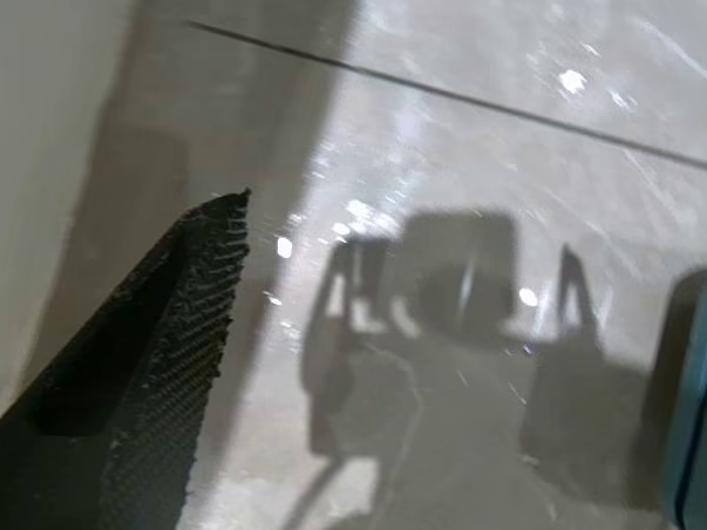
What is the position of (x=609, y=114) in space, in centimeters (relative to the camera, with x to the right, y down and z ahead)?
(10.4, -6.2, 30.0)

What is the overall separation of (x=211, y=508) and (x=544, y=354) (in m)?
0.147

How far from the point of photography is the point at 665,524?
31.0cm

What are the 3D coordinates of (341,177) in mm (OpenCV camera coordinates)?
(-5, -34, 297)

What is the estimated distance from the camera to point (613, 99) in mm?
300

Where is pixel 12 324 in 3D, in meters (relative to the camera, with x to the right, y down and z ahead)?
(-0.129, 0.022, 0.295)

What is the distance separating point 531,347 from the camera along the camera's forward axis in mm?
303

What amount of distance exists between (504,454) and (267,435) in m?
0.096

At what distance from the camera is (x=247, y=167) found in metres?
0.297

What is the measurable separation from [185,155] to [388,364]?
0.113m

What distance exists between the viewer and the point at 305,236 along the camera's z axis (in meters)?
0.298

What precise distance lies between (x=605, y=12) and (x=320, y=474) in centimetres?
21.9

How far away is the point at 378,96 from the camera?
0.971 ft

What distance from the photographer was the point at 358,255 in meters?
0.299

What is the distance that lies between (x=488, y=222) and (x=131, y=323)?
0.221 metres

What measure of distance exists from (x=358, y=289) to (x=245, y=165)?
0.065m

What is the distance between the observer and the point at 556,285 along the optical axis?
30.2cm

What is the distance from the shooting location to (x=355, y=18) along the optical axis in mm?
294
